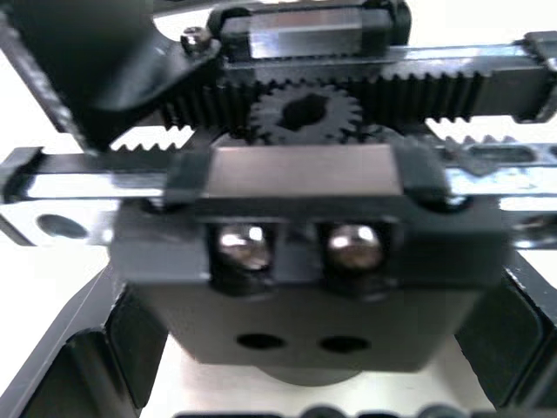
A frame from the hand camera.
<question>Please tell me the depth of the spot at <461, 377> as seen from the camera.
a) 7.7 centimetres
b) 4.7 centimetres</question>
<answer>a) 7.7 centimetres</answer>
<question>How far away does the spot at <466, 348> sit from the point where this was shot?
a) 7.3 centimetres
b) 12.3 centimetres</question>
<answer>a) 7.3 centimetres</answer>
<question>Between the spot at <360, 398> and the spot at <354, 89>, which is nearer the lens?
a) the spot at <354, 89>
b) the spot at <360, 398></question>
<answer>a) the spot at <354, 89></answer>
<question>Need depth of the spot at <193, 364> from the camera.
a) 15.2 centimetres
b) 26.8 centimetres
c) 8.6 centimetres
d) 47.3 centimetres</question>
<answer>c) 8.6 centimetres</answer>
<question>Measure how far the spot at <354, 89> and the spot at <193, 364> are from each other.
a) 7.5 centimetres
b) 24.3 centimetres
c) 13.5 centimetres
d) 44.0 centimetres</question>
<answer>a) 7.5 centimetres</answer>
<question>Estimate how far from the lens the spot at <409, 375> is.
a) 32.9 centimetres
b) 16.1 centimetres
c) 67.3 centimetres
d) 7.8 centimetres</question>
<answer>d) 7.8 centimetres</answer>
